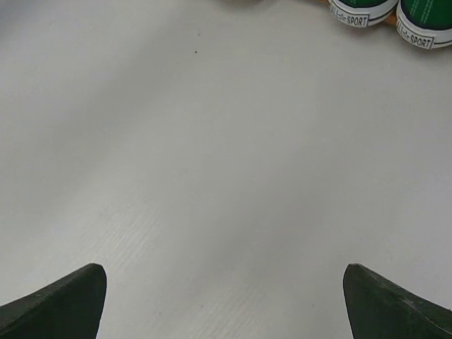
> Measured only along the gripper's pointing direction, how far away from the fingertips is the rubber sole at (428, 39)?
roughly 26.3 centimeters
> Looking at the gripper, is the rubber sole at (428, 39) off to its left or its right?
right
